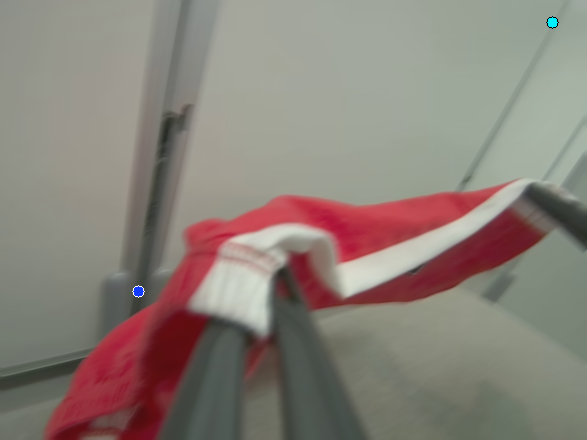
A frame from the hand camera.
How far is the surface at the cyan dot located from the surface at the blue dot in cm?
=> 127.6
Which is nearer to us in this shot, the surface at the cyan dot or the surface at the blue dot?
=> surface at the blue dot
